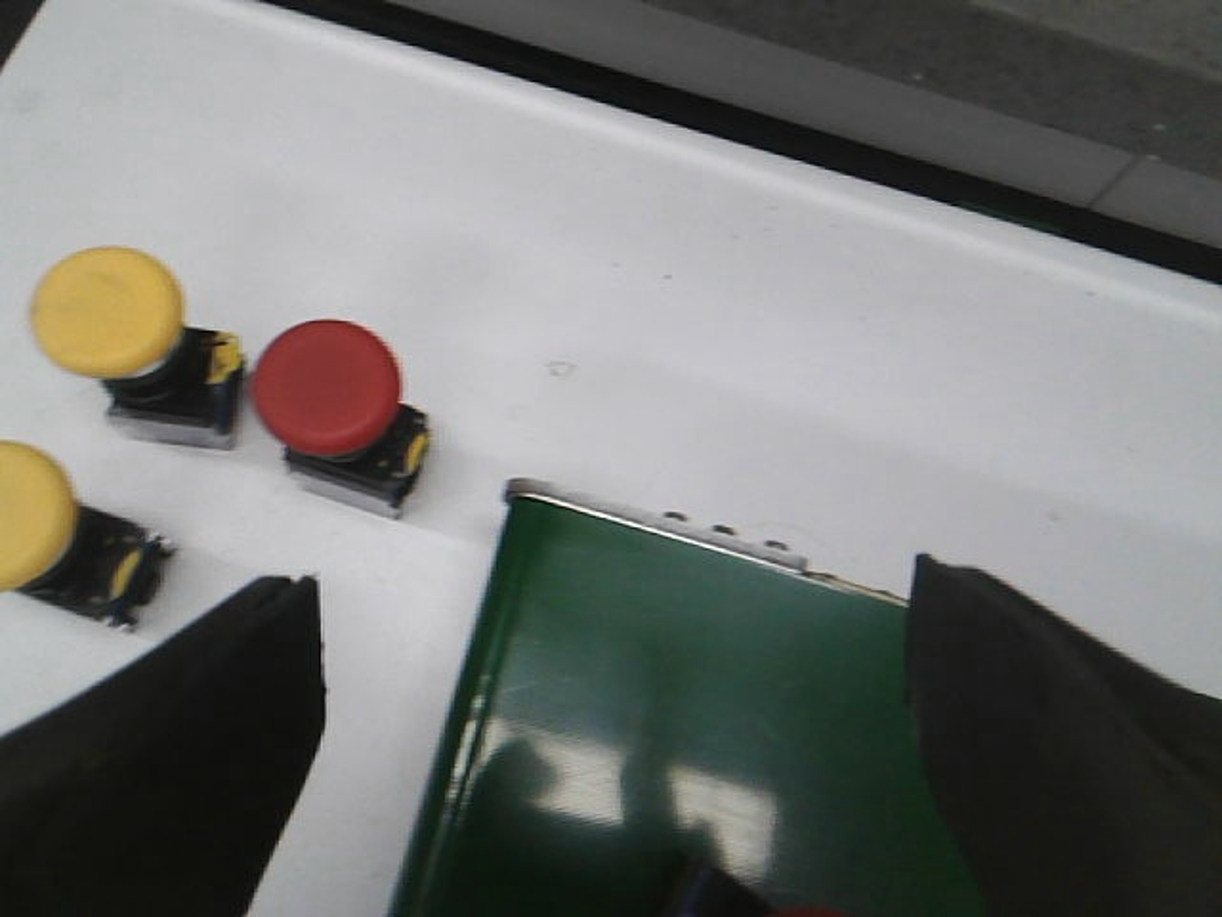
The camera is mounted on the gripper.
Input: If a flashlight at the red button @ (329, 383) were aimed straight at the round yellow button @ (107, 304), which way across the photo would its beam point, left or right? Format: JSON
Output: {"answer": "left"}
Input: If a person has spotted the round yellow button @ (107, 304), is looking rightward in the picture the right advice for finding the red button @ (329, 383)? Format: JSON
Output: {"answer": "yes"}
